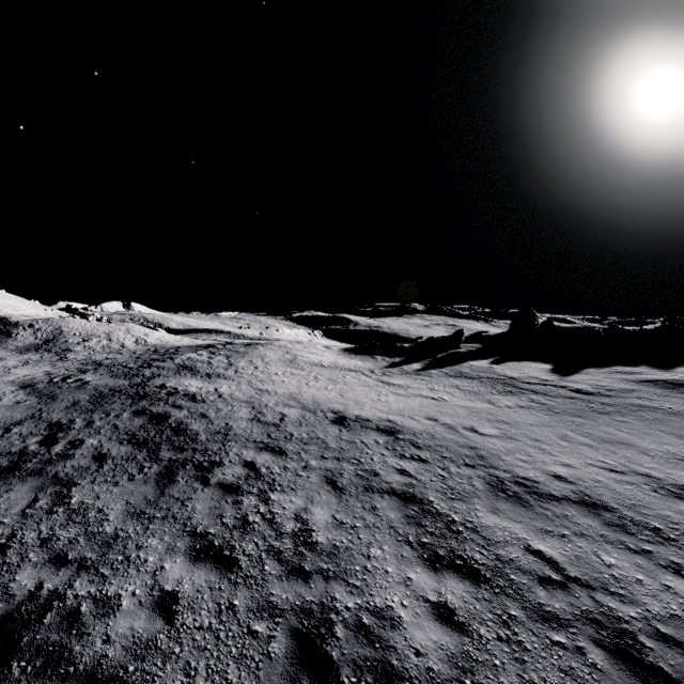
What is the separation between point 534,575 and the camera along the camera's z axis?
5707 mm

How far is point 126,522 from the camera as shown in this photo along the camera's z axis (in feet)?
22.4

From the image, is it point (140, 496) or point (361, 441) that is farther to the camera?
point (361, 441)

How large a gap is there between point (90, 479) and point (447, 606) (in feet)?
27.2

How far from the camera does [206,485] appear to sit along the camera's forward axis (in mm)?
8133

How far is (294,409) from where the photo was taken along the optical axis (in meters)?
13.9

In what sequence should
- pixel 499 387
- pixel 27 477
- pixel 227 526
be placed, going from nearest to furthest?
pixel 227 526 → pixel 27 477 → pixel 499 387

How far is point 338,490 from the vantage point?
321 inches

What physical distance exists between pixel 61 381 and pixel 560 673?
20822 millimetres

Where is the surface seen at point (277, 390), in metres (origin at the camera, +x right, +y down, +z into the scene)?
(-3.16, 2.37, 16.70)

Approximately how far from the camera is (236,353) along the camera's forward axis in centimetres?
2531

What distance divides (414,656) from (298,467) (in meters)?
5.29

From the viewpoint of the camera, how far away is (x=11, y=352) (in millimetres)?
26797

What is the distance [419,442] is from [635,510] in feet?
17.6

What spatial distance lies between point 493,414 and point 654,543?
8518 millimetres

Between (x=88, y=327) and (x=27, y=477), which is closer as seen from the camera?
(x=27, y=477)

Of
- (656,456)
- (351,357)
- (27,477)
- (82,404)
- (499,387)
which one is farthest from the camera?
(351,357)

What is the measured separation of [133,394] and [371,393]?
1082 centimetres

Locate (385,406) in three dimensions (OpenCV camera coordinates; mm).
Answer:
(1923, 2873, 15195)

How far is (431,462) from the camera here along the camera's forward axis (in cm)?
980

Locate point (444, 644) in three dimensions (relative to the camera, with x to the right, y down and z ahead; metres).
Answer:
(1.36, 4.02, 4.54)

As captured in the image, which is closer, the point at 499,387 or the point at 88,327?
the point at 499,387

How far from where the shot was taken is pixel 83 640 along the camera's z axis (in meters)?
4.55
